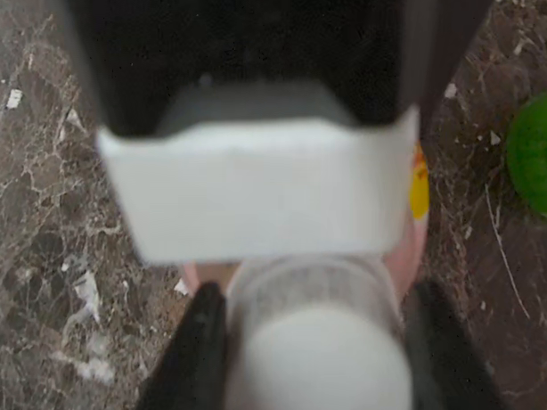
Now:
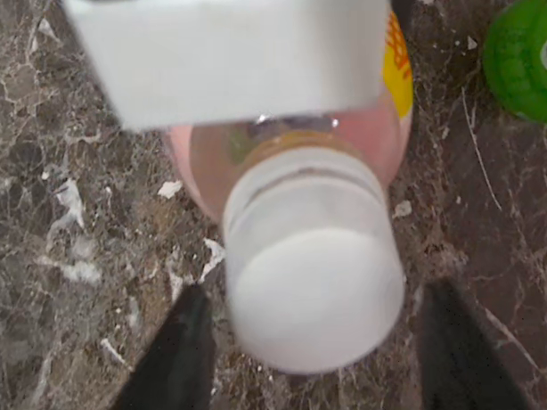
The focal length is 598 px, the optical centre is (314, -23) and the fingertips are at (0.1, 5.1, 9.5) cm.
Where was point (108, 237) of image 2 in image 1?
[123, 334]
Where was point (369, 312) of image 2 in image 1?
out of view
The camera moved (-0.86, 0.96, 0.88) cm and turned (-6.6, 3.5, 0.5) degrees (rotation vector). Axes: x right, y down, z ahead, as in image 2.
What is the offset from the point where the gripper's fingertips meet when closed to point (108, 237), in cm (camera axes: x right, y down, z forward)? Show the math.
Same point in image 1: (123, 334)
Lens distortion: small, but non-square pixels can throw off triangulation
Depth by eye ≈ 27.6 cm
Right of the camera ≈ -9.6 cm
Down from the camera ≈ 11.2 cm
From the fingertips = (right, down, depth) − fingertips = (-9.6, 11.2, 27.6) − (0.1, 5.1, 9.5) = (-9.7, 6.1, 18.1) cm
Would closing now pinch that exact spot? no
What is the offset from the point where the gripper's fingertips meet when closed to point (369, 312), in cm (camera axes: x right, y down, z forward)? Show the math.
Same point in image 1: out of view, so can't triangulate
Depth by eye ≈ 9.8 cm
Right of the camera ≈ 0.9 cm
Down from the camera ≈ 5.1 cm
From the fingertips = (right, down, depth) − fingertips = (0.9, 5.1, 9.8) − (0.1, 5.1, 9.5) = (0.8, 0.0, 0.3) cm
Would closing now pinch that exact spot? yes
